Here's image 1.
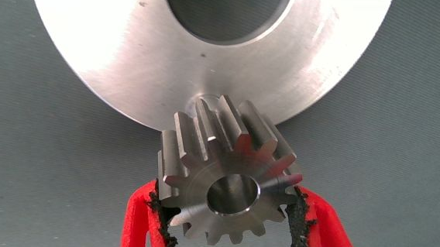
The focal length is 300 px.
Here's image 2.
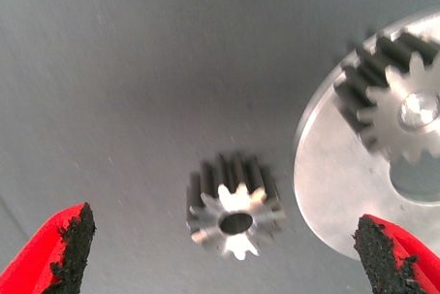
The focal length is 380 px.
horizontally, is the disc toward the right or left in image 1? Left
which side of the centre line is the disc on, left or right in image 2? Right
